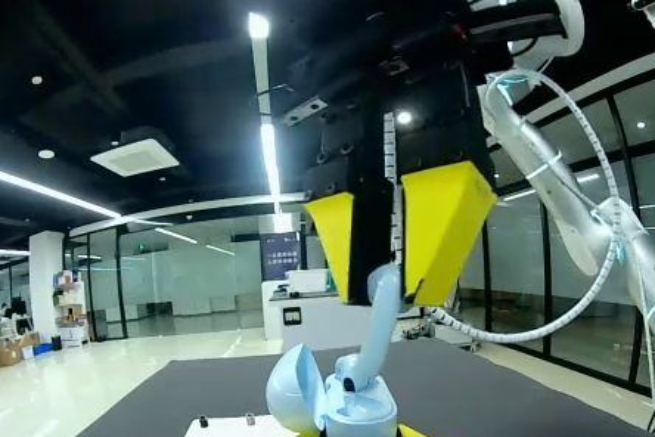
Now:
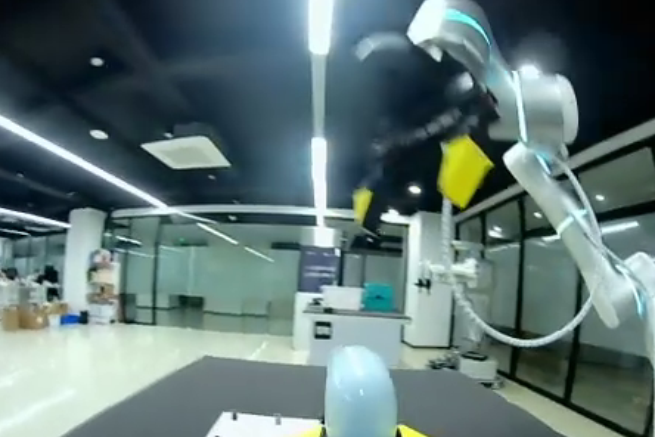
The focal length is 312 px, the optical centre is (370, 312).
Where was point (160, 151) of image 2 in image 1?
[108, 161]
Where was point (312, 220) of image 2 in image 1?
[269, 208]
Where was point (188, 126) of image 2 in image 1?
[134, 131]
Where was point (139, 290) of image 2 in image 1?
[106, 305]
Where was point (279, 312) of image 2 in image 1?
[247, 304]
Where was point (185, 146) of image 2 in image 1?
[133, 152]
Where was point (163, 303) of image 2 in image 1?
[131, 314]
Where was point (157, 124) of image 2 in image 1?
[102, 134]
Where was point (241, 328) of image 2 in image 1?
[212, 327]
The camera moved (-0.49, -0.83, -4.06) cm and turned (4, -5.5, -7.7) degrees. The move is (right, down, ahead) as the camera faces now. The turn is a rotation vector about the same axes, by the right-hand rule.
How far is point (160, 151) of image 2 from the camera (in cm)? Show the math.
In image 1: (108, 161)
Lens distortion: too large to triangulate
Estimated depth ≈ 241.4 cm
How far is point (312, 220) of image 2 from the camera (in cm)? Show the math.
In image 1: (269, 208)
Lens distortion: too large to triangulate
Estimated depth ≈ 471.6 cm
